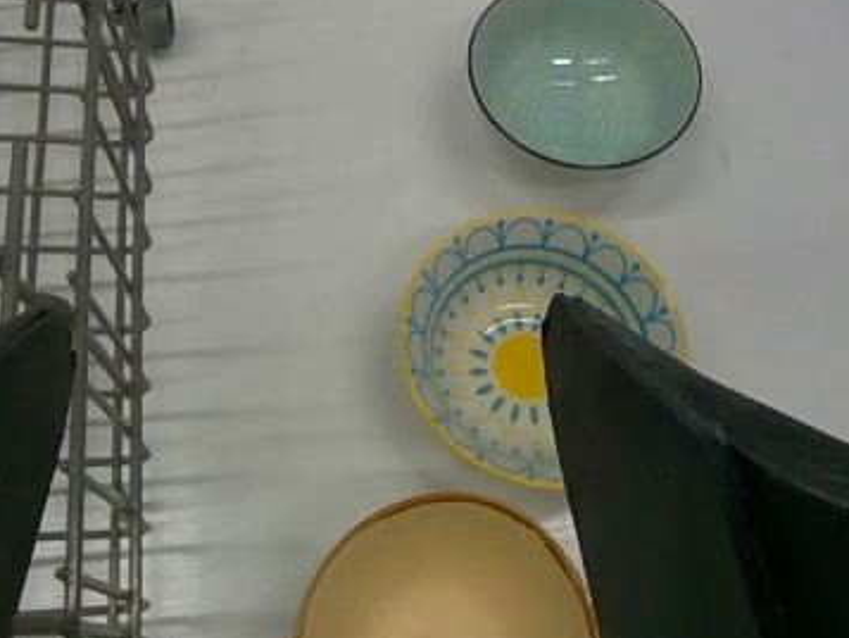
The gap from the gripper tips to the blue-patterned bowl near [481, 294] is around 30.2 cm.
